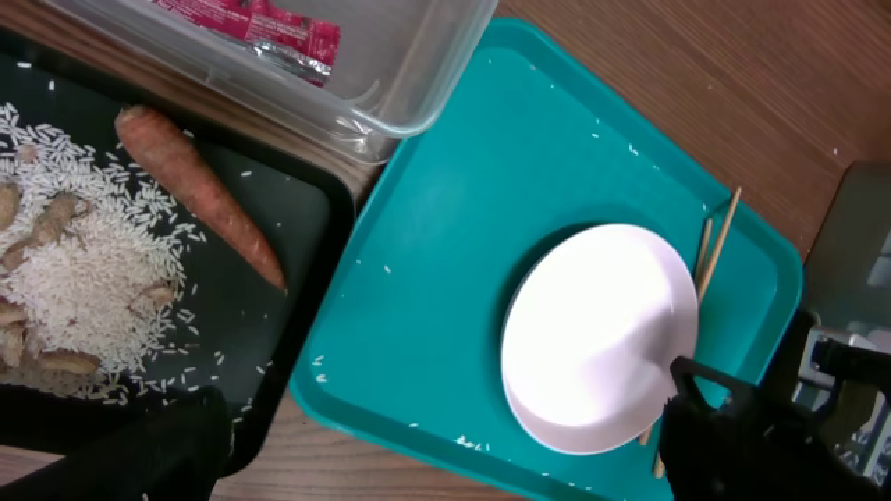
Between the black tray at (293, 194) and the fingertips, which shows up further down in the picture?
The fingertips are further down in the picture.
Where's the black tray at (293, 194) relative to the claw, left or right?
It's left for the black tray at (293, 194).
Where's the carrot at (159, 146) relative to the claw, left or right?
It's left for the carrot at (159, 146).
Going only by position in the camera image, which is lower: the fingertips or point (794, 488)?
In the camera image, point (794, 488) appears lower than the fingertips.
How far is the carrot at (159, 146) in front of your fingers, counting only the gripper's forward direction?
Around 16.2cm forward.
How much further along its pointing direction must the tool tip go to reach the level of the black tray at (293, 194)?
19.7cm ahead.
